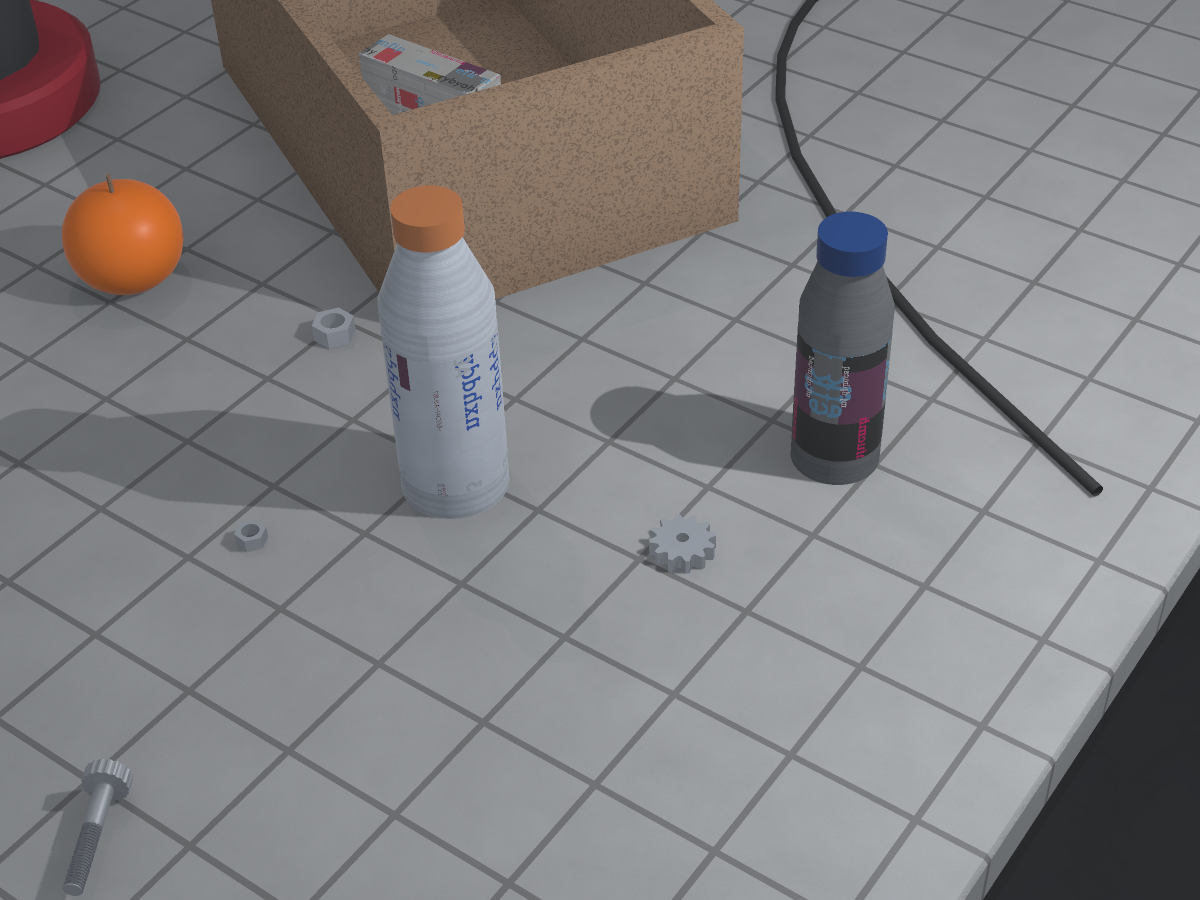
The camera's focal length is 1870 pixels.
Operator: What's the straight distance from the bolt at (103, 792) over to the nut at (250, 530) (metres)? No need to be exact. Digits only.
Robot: 0.16
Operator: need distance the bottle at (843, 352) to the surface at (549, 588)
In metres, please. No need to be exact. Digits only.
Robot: 0.17
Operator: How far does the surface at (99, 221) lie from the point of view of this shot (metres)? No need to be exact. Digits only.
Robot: 0.96
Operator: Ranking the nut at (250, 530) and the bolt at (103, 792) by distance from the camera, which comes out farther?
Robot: nut
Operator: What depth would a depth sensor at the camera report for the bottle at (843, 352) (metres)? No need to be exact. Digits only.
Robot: 0.82
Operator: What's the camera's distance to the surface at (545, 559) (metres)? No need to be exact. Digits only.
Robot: 0.84
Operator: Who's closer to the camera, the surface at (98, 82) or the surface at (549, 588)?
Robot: surface at (549, 588)
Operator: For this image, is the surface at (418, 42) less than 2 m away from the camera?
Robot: yes
